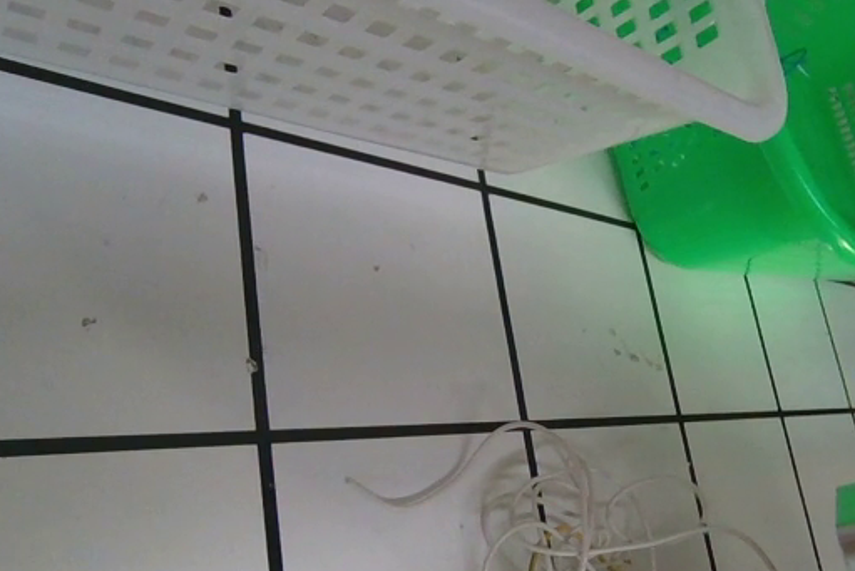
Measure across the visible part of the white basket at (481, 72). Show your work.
Actual size ≈ 20.8 cm
Edges: (106, 76), (782, 76)
Size in the image = 782 − 106 = 676 px
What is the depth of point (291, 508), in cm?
18.6
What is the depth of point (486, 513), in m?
0.229
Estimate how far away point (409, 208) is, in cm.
24.3
